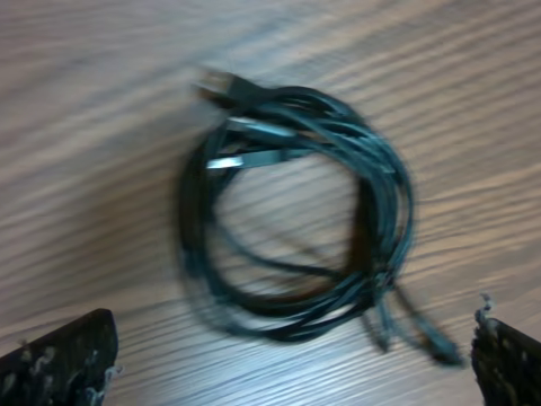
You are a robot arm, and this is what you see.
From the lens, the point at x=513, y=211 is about 0.233 meters away.
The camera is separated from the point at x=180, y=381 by 0.217 meters.
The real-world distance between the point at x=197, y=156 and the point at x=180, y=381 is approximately 0.131 meters.
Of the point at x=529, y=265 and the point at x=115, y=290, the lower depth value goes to the point at x=115, y=290.
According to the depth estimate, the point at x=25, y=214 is 0.190 meters from the camera.
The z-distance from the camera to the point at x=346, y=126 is 0.191 meters.
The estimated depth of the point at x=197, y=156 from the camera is 0.195 meters.
